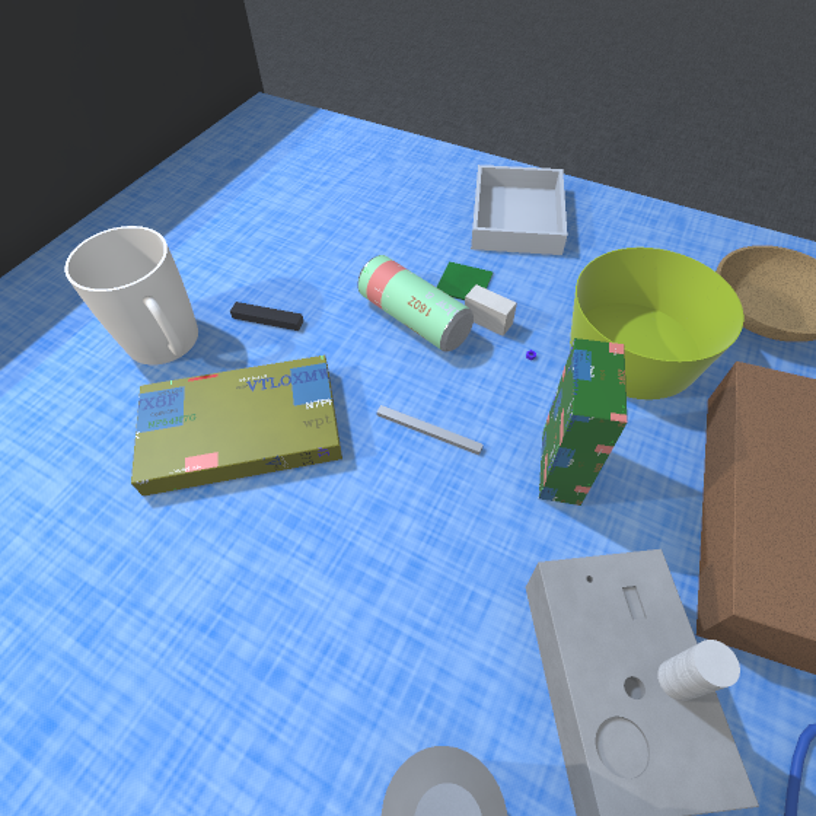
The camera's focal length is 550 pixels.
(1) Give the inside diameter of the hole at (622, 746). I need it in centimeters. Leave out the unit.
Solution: 3
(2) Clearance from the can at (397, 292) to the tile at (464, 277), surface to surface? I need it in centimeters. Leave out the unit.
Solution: 3
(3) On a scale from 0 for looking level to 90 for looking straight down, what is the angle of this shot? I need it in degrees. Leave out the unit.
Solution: 55
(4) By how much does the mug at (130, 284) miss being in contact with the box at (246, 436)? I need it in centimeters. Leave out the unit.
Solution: 3
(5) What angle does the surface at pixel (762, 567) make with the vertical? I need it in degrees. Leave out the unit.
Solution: 90
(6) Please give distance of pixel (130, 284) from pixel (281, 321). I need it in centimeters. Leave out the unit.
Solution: 16
